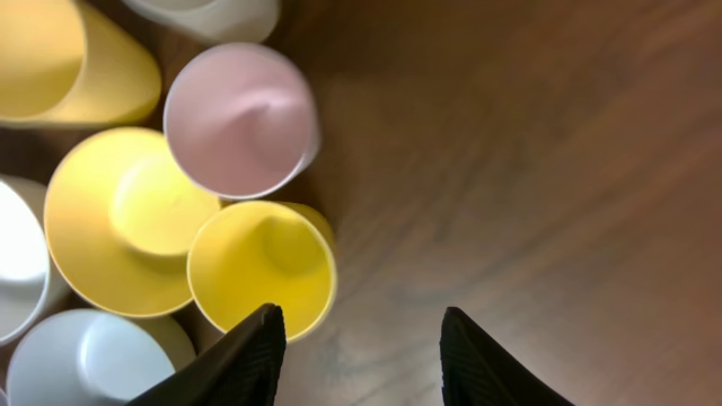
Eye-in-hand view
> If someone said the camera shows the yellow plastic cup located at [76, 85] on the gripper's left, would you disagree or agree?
Agree.
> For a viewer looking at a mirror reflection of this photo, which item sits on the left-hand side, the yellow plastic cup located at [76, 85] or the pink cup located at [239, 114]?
The pink cup.
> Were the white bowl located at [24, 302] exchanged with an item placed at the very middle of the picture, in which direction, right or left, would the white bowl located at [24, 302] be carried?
Right.
